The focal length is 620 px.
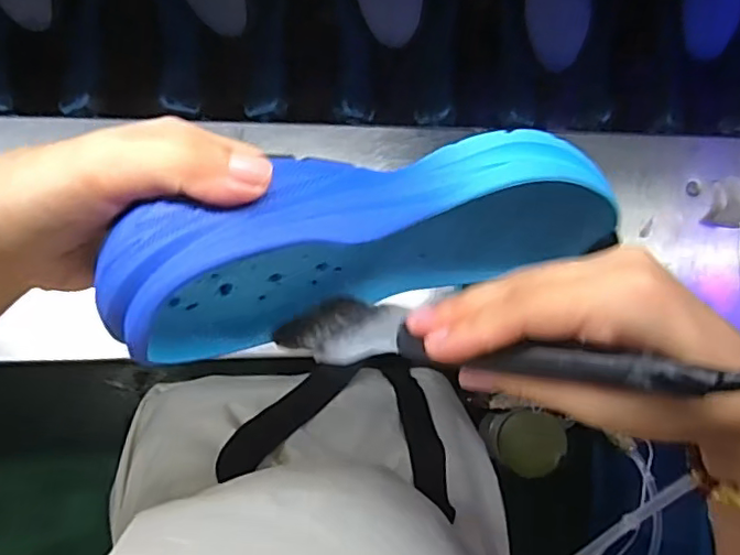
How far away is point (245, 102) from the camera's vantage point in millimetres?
717

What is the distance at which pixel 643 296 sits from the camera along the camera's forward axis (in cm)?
19.6

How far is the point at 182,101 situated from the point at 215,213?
554 mm

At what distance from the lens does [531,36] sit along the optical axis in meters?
0.732

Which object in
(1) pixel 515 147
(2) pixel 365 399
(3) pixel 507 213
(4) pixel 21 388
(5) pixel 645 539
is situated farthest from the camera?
(4) pixel 21 388

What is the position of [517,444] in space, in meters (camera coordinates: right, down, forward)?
(0.163, 0.185, 0.671)

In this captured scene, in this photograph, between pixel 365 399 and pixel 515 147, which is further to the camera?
pixel 365 399

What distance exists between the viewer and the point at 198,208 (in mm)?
203

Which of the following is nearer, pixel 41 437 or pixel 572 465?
pixel 572 465

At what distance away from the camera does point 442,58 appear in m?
0.732

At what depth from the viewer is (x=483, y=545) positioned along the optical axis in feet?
1.496

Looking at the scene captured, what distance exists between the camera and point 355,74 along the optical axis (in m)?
0.736

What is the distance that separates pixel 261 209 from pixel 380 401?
38.9 centimetres

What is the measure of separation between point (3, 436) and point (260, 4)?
35.26 inches

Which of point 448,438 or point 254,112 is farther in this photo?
point 254,112

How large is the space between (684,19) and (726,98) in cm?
11.5

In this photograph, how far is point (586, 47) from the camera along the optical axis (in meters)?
0.737

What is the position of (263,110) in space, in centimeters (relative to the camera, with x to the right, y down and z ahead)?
(-11.6, -18.3, 71.1)

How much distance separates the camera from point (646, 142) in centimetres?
70.2

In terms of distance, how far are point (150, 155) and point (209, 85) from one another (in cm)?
55.9

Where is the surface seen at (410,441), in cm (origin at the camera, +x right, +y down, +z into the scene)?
(3.4, 13.4, 50.0)

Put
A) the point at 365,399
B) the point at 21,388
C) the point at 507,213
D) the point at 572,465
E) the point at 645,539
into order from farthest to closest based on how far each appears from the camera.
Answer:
the point at 21,388, the point at 572,465, the point at 365,399, the point at 645,539, the point at 507,213

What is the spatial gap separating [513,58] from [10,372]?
3.257ft
